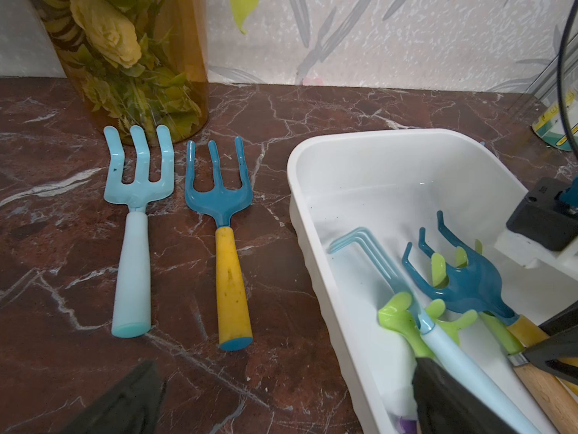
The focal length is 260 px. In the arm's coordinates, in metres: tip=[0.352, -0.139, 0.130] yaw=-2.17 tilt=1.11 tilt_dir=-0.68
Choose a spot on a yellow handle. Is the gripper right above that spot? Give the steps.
Yellow handle: at (235, 327)
Spot straight below the gripper: (259, 400)
Offset right in the image ≈ -0.024 m
Offset up in the image ≈ 0.042 m
Image right, in the arm's axes = (cos(yaw), sin(yaw)) = (cos(-2.17), sin(-2.17)) = (-0.564, -0.826)
Image up, in the arm's axes = (-sin(yaw), cos(yaw)) = (0.826, -0.564)
Move = offset right · image right + offset up · image up = -0.024 · (-0.564, -0.826) + 0.042 · (0.826, -0.564) = (0.048, -0.004) m
Goal = tip + move = (0.352, -0.139) + (0.048, -0.004) = (0.400, -0.143) m
Distance to move = √(0.048² + (-0.004)²) = 0.048 m
Lined up (within 0.02 m)? 0.048 ≥ 0.02, so no
